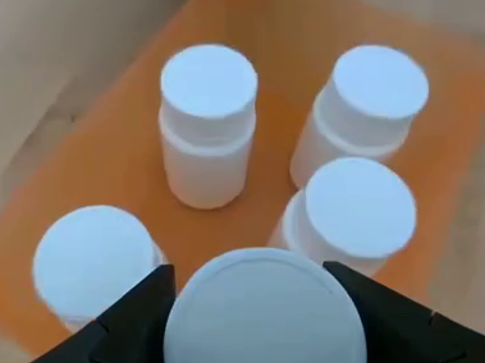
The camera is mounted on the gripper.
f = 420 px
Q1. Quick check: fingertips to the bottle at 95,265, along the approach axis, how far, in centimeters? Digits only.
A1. 1.3

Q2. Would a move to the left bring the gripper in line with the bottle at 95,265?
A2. yes

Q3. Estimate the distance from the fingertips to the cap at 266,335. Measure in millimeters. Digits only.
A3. 37

